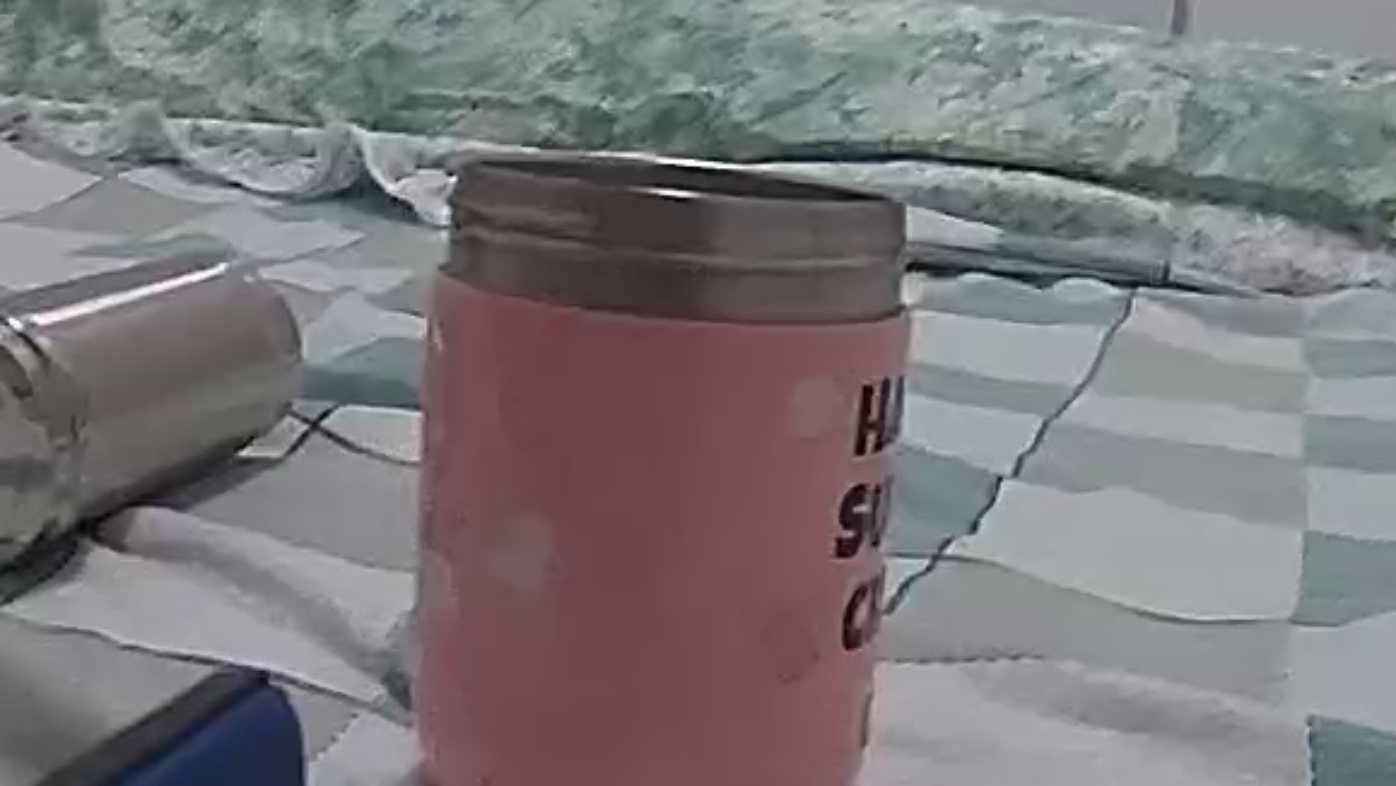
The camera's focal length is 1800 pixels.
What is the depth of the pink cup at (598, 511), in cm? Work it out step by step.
True size ~ 7.5 cm
Opposite edges: (421, 497), (883, 536)
Size in pixels = sqrt((883 - 421)**2 + (536 - 497)**2) = 464 px
Distance from the camera = focal length * true size / size in pixels = 1800 * 7.5 / 464 = 29.1 cm
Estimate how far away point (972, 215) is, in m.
1.061
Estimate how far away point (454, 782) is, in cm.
28.4
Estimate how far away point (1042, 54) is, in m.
1.169
